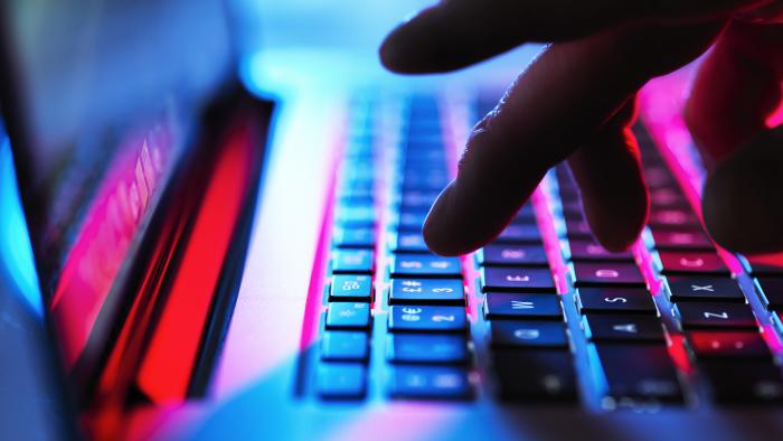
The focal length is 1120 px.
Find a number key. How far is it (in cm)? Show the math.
Location: (426, 291)
Edge pixels: (389, 291), (463, 292)
Size in the image = sqrt((463 - 389)^2 + (292 - 291)^2) = 74 px
True size ≈ 1.5 cm
Distance = focal length * true size / size in the image = 1120 * 1.5 / 74 = 22.7 cm
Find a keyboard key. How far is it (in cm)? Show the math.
Location: (716, 316)
Edge pixels: (675, 311), (755, 319)
Size in the image = sqrt((755 - 675)^2 + (319 - 311)^2) = 80 px
True size ≈ 1.5 cm
Distance = focal length * true size / size in the image = 1120 * 1.5 / 80 = 21.0 cm
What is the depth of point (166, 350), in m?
0.210
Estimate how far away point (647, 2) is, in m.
0.176
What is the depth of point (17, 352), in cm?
21.1
